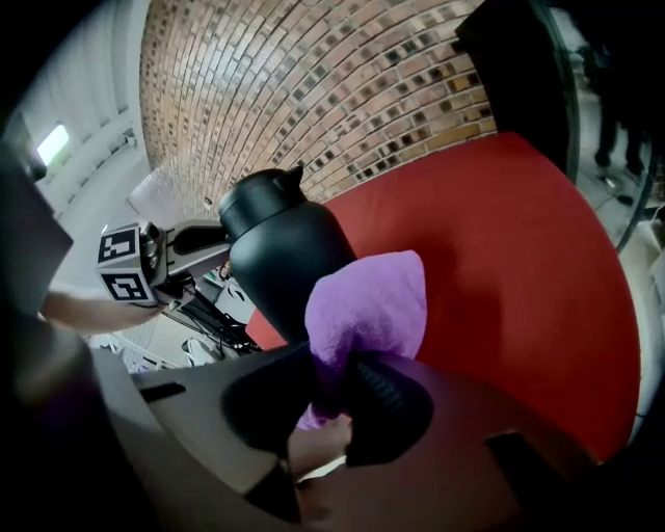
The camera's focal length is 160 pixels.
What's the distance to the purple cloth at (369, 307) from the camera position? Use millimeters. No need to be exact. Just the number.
95
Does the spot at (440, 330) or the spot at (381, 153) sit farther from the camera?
spot at (381, 153)
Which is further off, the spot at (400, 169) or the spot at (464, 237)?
spot at (400, 169)
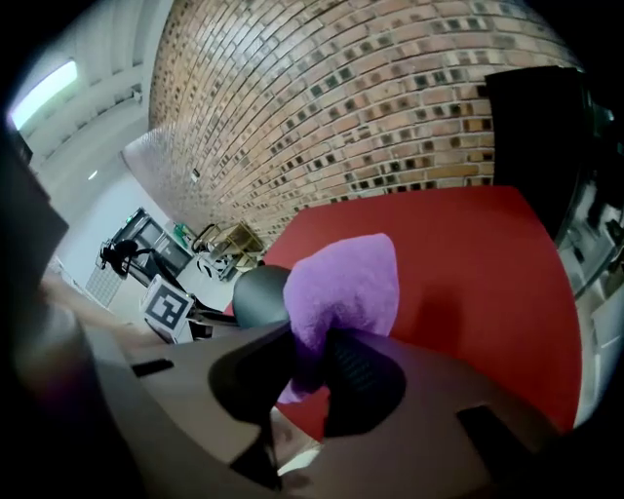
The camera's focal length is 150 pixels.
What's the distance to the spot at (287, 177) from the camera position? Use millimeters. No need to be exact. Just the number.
871
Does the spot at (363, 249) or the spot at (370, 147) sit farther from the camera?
spot at (370, 147)
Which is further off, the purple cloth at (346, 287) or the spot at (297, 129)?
spot at (297, 129)
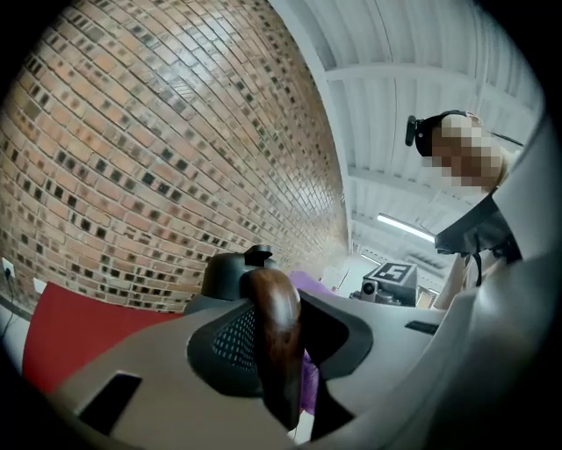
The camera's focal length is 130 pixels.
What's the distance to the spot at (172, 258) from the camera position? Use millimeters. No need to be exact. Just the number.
567
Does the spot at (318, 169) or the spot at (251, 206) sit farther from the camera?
spot at (318, 169)
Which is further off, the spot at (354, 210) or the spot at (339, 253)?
spot at (339, 253)
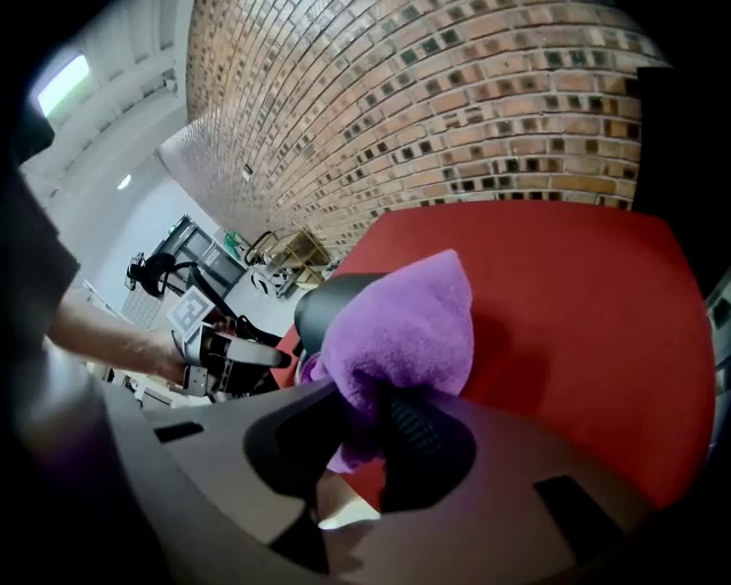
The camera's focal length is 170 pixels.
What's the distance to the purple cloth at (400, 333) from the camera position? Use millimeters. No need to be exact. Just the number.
96
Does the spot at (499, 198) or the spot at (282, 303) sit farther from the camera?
spot at (282, 303)
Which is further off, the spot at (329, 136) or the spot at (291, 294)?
spot at (291, 294)
